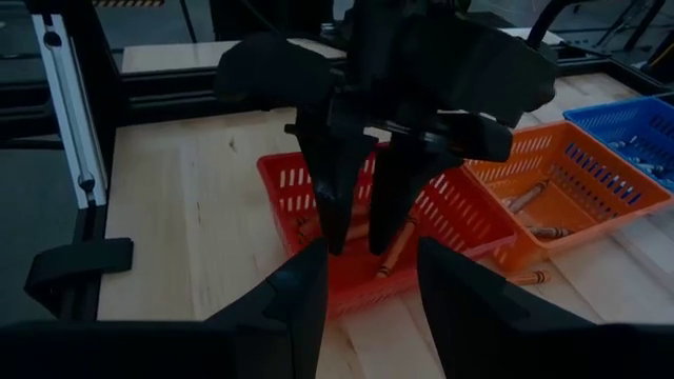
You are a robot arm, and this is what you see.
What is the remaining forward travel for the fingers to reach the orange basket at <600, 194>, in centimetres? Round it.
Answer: roughly 20 centimetres
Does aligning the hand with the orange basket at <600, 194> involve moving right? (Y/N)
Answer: Y
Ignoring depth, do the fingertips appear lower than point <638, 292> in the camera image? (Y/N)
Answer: N
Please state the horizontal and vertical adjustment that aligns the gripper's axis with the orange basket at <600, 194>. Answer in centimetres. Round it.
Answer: right by 23 centimetres; down by 6 centimetres
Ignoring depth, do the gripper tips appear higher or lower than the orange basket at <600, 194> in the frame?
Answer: lower
